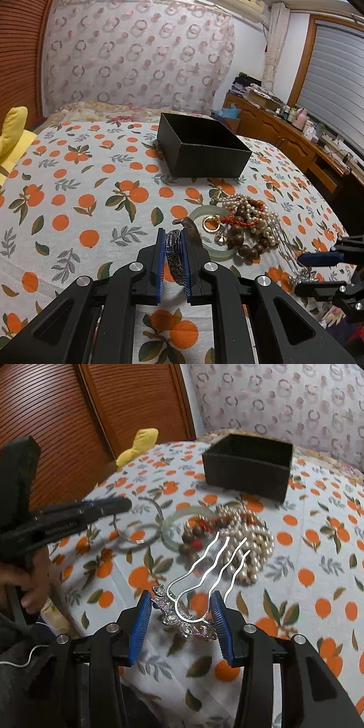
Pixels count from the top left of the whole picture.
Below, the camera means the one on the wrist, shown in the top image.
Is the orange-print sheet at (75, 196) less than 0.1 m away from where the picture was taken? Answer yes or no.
No.
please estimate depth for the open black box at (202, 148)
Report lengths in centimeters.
23.1 cm.
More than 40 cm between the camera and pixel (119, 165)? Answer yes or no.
No.
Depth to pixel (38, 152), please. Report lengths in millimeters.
222 mm.
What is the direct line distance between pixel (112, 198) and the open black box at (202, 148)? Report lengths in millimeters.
134 mm.
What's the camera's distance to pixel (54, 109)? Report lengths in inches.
61.9 in.
